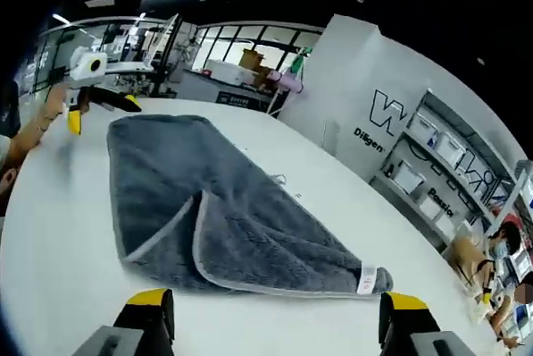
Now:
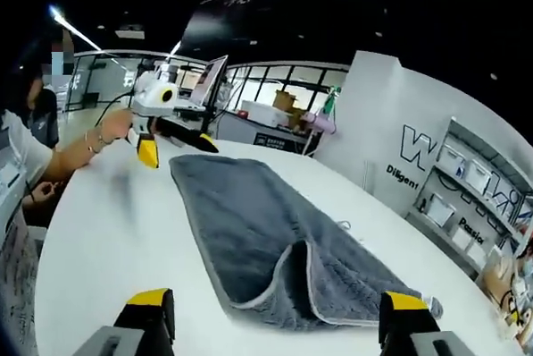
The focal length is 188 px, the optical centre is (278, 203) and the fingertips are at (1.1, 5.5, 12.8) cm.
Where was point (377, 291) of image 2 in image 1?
[297, 254]
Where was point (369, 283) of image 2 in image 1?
[287, 244]
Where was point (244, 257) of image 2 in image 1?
[149, 211]
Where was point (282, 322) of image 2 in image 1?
[165, 278]
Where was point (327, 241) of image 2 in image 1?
[248, 195]
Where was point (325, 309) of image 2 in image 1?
[215, 268]
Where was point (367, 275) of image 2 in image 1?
[290, 234]
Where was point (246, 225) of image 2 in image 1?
[160, 180]
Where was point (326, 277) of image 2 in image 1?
[227, 232]
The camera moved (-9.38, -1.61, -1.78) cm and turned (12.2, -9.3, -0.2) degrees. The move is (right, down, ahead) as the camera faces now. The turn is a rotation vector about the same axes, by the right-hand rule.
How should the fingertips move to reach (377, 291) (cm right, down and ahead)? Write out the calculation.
Match in image 1: (297, 254)
Lens distortion: too large to triangulate
Estimated depth ≈ 26.0 cm
Right of the camera ≈ 16.6 cm
Down from the camera ≈ 14.8 cm
From the fingertips = (right, down, depth) − fingertips = (16.6, 14.8, 26.0) − (1.1, 5.5, 12.8) = (15.5, 9.3, 13.2) cm
Would closing now pinch that exact spot? no
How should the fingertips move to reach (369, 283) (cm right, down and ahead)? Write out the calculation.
Match in image 1: (287, 244)
Lens distortion: too large to triangulate
Estimated depth ≈ 27.4 cm
Right of the camera ≈ 15.5 cm
Down from the camera ≈ 13.8 cm
From the fingertips = (right, down, depth) − fingertips = (15.5, 13.8, 27.4) − (1.1, 5.5, 12.8) = (14.4, 8.3, 14.6) cm
Would closing now pinch that exact spot? no
